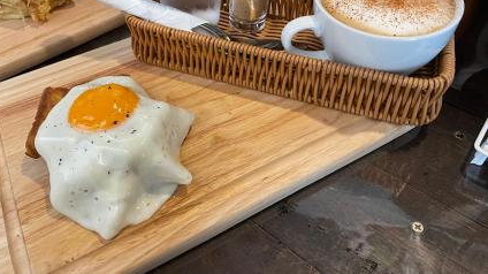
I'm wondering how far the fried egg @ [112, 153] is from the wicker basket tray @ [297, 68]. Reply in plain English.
roughly 6.4 inches
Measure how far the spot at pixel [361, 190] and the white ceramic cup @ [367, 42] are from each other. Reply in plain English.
Around 4.4 inches, point to point.
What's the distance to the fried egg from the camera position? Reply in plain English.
Around 20.4 inches.
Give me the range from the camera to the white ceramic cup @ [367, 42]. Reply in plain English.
Roughly 21.2 inches from the viewpoint.
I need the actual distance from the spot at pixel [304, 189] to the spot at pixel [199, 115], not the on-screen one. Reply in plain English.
Somewhere around 4.2 inches.
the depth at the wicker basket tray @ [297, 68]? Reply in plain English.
The wicker basket tray @ [297, 68] sits about 22.8 inches away.
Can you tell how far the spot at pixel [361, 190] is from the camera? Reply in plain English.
Around 21.5 inches.
